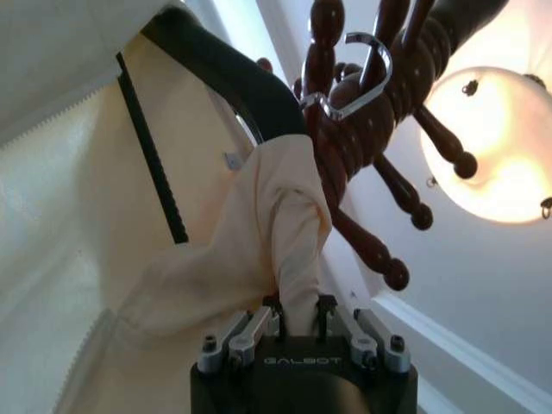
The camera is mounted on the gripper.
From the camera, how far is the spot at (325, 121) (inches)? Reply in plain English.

The spot at (325, 121) lies at roughly 12.8 inches from the camera.

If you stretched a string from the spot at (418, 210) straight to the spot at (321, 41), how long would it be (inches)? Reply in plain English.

The actual distance between the spot at (418, 210) and the spot at (321, 41) is close to 9.2 inches.

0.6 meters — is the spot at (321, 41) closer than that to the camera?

Yes

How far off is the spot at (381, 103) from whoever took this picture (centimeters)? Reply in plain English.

Measured from the camera, the spot at (381, 103) is 33.8 centimeters away.

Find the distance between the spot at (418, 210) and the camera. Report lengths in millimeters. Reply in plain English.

Looking through the camera, the spot at (418, 210) is about 376 millimeters away.

